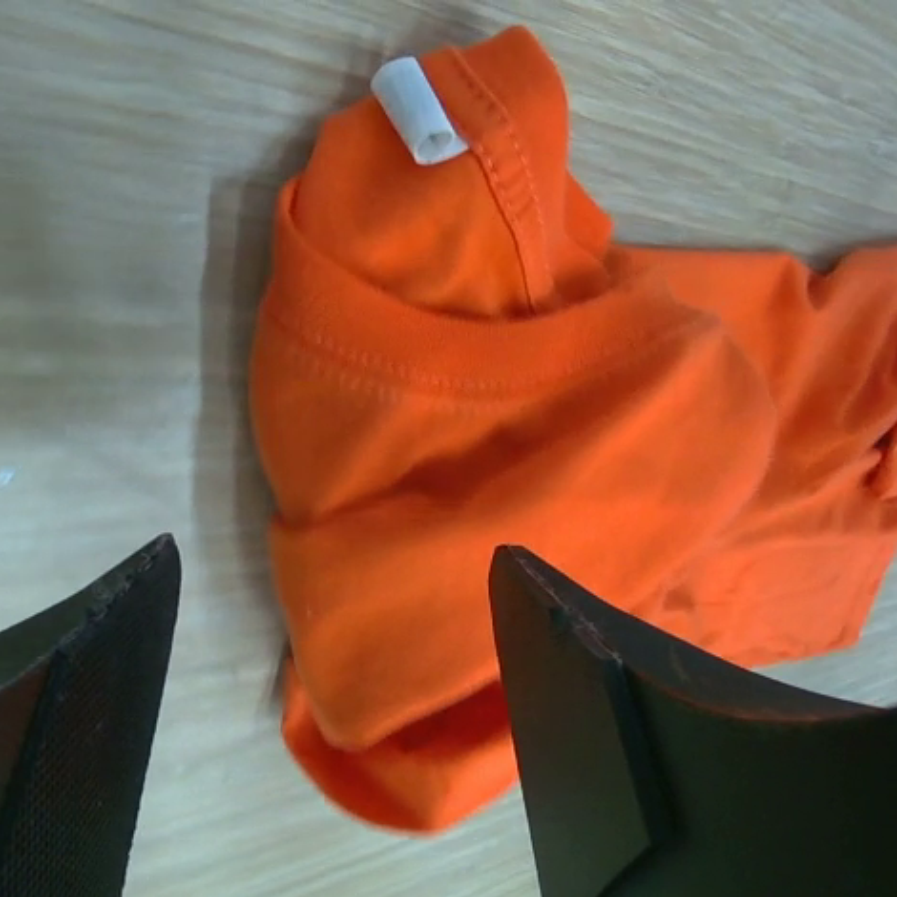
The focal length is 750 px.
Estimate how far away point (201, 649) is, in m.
0.22
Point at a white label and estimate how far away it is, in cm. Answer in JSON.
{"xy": [417, 109], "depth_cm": 15.6}
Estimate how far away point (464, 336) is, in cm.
17.9
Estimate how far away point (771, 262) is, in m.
0.27
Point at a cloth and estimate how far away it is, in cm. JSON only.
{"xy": [508, 439], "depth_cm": 19.0}
